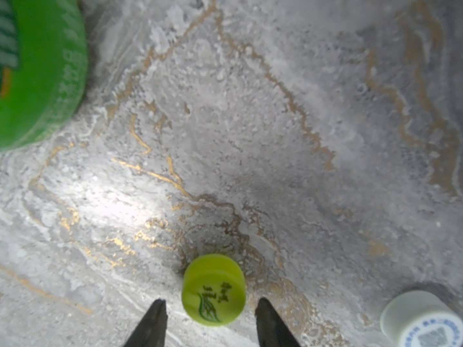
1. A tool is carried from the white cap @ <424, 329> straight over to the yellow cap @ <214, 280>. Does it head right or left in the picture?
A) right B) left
B)
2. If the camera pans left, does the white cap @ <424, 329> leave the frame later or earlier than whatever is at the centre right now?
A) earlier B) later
A)
